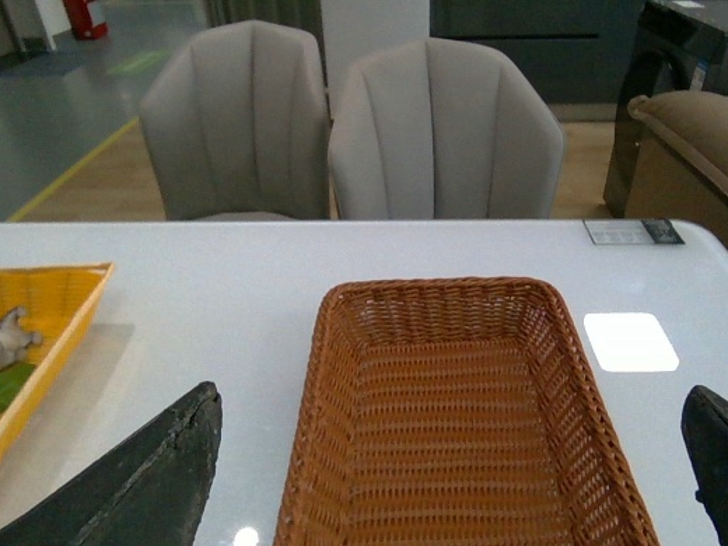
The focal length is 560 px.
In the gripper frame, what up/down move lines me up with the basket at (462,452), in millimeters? 302 down
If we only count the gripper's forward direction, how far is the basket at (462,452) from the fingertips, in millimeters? 261
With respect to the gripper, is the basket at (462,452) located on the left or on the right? right
